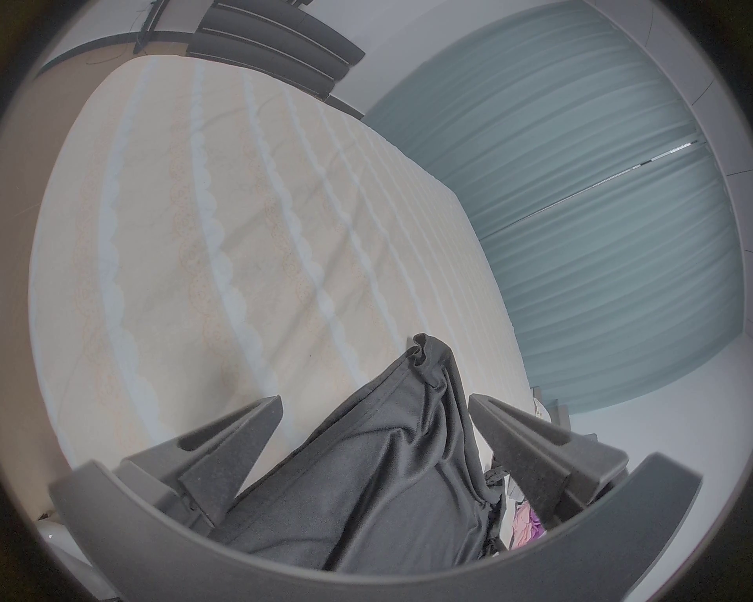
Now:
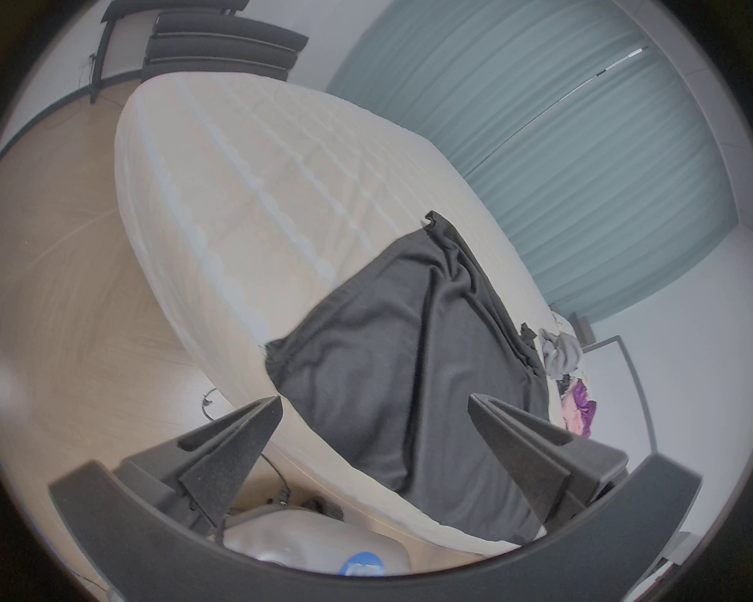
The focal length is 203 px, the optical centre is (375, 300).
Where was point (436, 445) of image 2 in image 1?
out of view
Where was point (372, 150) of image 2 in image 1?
[375, 210]
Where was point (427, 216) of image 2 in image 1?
[417, 338]
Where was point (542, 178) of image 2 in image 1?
[561, 260]
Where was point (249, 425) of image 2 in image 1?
on the gripper
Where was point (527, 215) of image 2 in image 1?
[536, 293]
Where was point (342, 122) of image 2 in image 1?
[351, 159]
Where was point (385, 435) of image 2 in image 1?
out of view
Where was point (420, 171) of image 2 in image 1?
[434, 241]
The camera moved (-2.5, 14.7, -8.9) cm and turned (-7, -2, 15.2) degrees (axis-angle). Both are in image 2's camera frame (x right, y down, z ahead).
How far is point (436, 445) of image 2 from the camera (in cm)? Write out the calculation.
Same point in image 1: out of view, so can't triangulate
Depth ≈ 16.1 cm
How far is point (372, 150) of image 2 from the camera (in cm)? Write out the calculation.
Same point in image 1: (375, 210)
Lens distortion: too large to triangulate
Depth ≈ 37.1 cm
